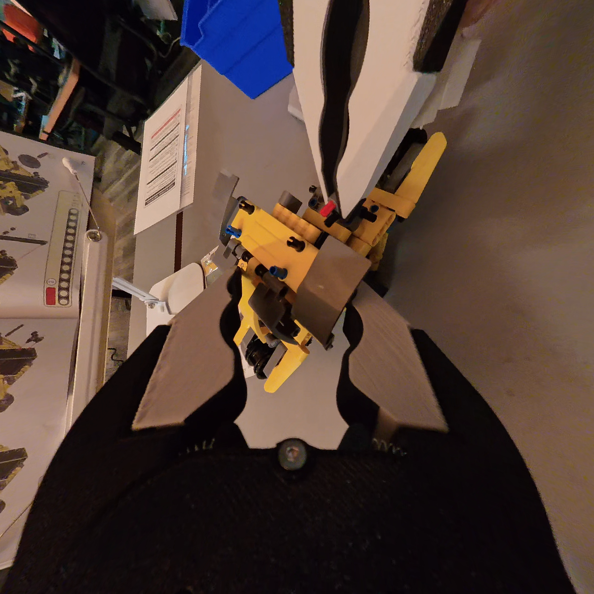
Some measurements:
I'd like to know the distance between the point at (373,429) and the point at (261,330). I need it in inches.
roughly 4 inches

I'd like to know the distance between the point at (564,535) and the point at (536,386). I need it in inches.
roughly 3 inches

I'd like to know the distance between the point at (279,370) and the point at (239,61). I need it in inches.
roughly 14 inches

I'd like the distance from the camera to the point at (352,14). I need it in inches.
roughly 4 inches

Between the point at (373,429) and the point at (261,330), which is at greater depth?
the point at (261,330)

